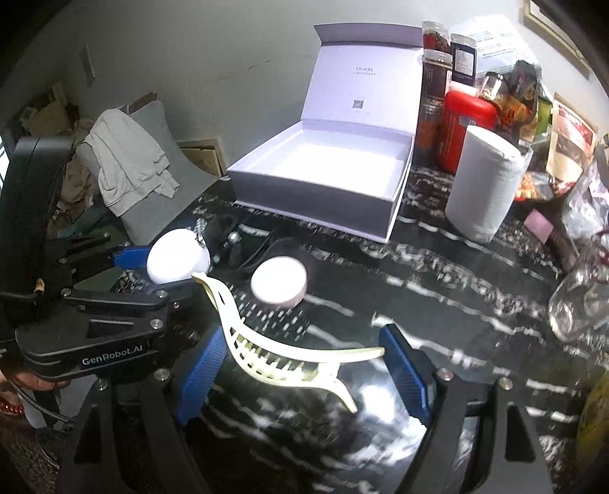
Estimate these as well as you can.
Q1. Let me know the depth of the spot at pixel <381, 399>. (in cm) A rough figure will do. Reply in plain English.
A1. From where the picture was taken, the spot at pixel <381, 399> is about 16 cm away.

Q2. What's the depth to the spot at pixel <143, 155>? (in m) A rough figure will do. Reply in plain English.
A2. Along the camera's viewing axis, the spot at pixel <143, 155> is 0.69 m out.

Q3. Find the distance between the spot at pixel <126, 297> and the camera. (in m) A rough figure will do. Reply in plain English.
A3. The estimated depth of the spot at pixel <126, 297> from the camera is 0.11 m.

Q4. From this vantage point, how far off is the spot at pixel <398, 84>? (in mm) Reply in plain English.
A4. The distance between the lens and the spot at pixel <398, 84> is 310 mm.

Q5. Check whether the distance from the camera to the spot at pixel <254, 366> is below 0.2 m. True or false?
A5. True

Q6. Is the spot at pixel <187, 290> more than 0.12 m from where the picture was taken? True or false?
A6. True

